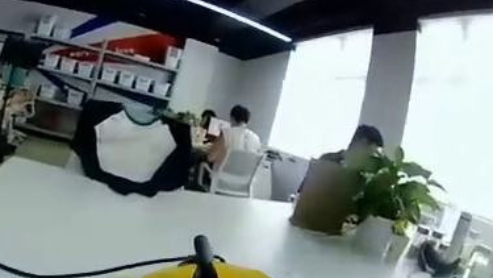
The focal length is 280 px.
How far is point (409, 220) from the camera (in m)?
0.729
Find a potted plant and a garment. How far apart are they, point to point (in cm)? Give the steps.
Potted plant: at (392, 195), depth ≈ 72.9 cm
Garment: at (136, 157), depth ≈ 103.0 cm
Difference in the image plane ≈ 87.2 cm
Depth difference = 103.0 - 72.9 = 30.1 cm
Total distance = √(difference in the image plane² + depth difference²) = √(87.2² + 30.1²) = 92.2 cm
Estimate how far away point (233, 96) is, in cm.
565.5
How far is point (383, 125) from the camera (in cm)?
245.2
